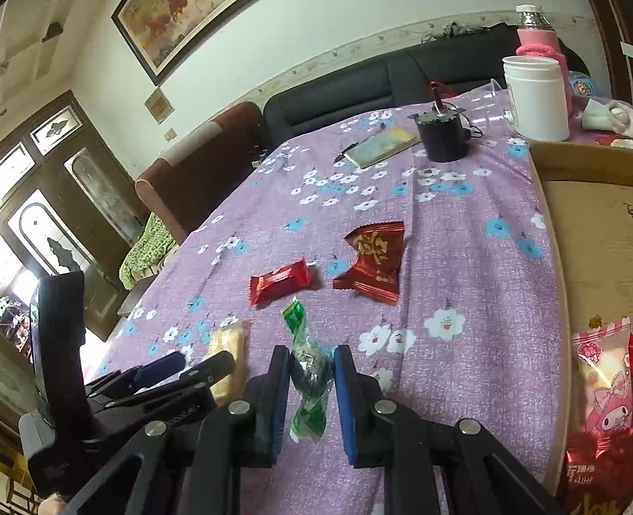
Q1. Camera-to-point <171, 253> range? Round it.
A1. approximately 166 cm

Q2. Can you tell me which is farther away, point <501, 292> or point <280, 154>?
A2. point <280, 154>

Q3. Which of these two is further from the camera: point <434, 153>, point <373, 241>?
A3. point <434, 153>

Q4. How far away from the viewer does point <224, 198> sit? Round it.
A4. approximately 148 cm

